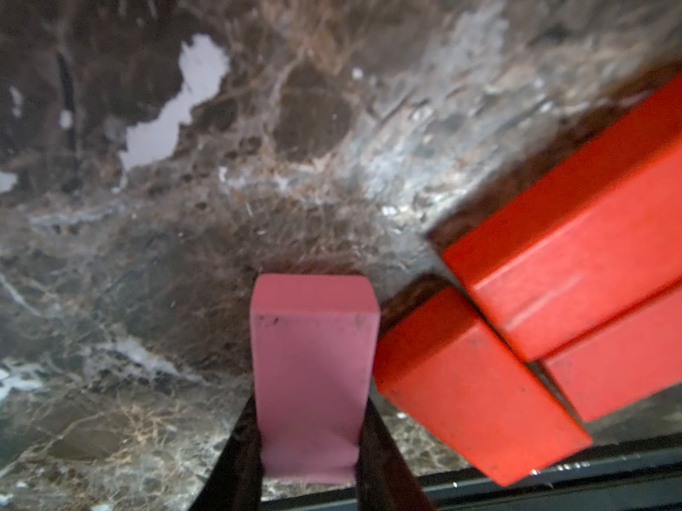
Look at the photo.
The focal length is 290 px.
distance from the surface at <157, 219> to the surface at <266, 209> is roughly 0.026 metres
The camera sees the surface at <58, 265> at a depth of 0.066 metres.
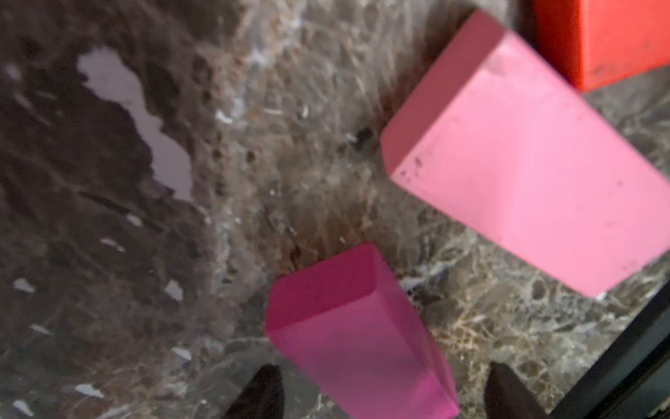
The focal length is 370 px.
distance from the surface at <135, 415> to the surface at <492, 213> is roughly 0.136 metres
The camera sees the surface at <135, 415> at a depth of 0.142 metres.
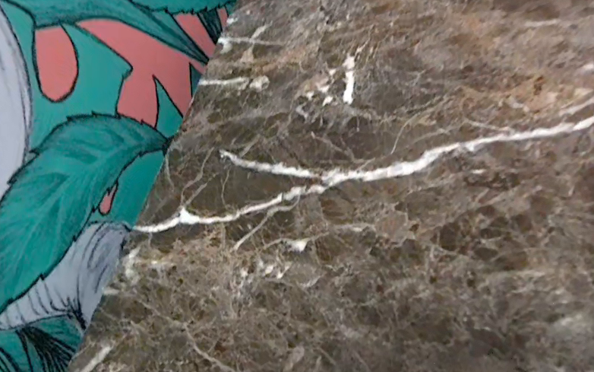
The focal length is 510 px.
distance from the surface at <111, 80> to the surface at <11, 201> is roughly 0.114 metres
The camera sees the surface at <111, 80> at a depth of 0.386 metres.
